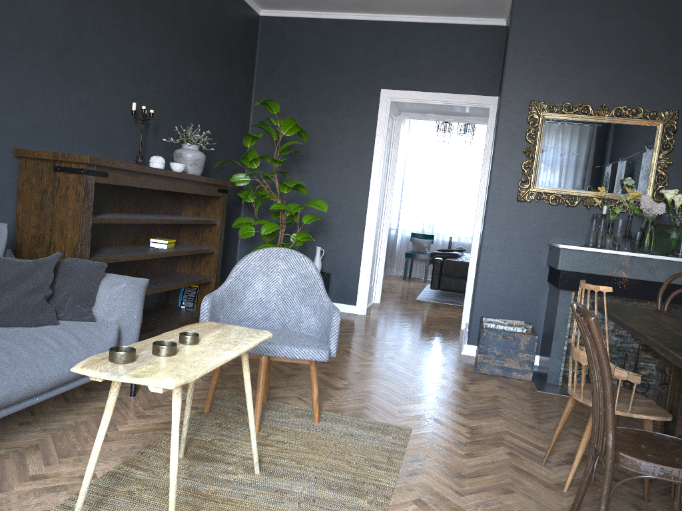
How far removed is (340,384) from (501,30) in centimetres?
392

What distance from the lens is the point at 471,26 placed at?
568cm

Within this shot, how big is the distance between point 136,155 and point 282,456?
2725 millimetres

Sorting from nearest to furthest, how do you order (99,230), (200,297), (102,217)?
(102,217) → (99,230) → (200,297)

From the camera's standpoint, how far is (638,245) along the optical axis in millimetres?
4175

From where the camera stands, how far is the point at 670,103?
14.2ft

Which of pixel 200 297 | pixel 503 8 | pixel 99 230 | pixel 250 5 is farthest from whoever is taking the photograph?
pixel 250 5

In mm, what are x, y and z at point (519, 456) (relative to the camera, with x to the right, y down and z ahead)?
(825, 883, 2726)

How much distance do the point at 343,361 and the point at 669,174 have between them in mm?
2764

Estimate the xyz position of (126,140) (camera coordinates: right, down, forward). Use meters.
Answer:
(-1.50, -0.87, 4.13)

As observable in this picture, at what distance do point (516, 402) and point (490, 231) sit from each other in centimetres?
154

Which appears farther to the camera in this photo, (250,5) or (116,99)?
(250,5)

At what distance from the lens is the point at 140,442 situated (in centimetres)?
242

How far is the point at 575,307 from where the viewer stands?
202 cm

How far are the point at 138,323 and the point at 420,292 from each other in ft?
19.7

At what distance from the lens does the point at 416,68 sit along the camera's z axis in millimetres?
5814

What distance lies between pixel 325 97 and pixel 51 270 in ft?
13.4

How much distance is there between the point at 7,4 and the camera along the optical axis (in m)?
2.99

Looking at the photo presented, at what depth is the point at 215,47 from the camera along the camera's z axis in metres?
5.25

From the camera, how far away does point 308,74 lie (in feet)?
19.9

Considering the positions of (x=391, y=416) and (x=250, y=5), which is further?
(x=250, y=5)

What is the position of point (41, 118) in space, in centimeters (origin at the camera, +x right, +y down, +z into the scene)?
(-168, -82, 332)
